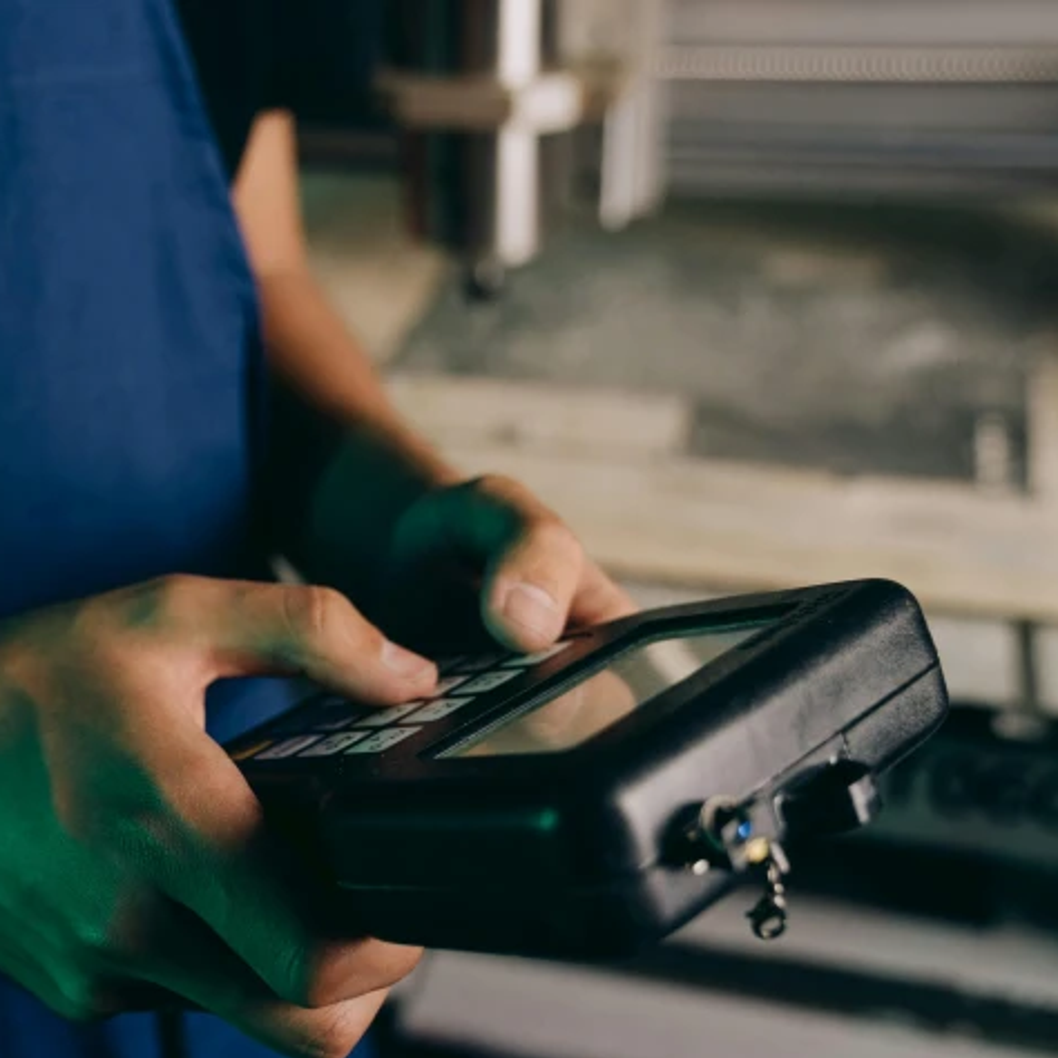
The range from the camera to the device display screen at pixel <610, 693> is 53.5cm.
A string stretched from the metal connector on device at pixel <739, 855> to the device display screen at pixel <610, 693> would measure 7.5cm.
In this photo, of the hand holding device at pixel <606, 771> and the device keypad at pixel <393, 722>, the more distant one is the device keypad.
